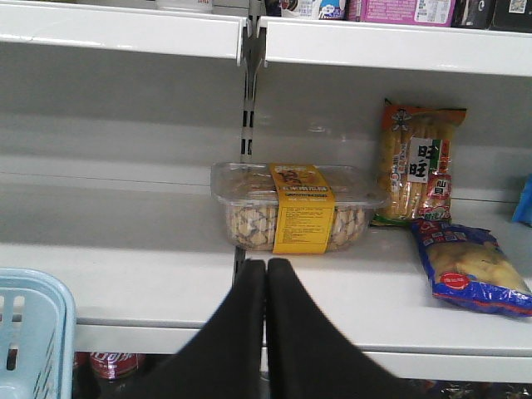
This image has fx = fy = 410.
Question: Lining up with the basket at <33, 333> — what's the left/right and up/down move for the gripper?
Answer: 21.2 centimetres to the left, then 19.2 centimetres down

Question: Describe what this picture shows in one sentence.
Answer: A dark gripper points toward a white shelf holding a clear plastic container with an orange label and two colourful food packets, with a pale blue basket at the lower left.

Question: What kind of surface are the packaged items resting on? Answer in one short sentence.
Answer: They are resting on white shelves.

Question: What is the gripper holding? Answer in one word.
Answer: Nothing

